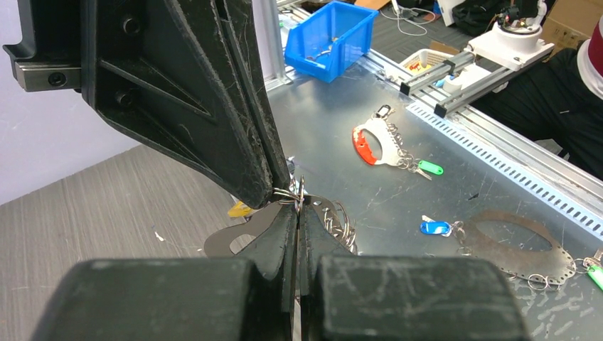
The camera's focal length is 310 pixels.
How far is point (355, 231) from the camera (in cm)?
54.4
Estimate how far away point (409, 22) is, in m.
2.70
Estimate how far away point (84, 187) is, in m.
0.67
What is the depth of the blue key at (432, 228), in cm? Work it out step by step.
True size ≈ 5.2 cm
Edges: (420, 228), (451, 228)
Apparent size = 451 - 420 = 31 px
Depth = focal length × true size / apparent size = 310 × 5.2 / 31 = 52.0 cm
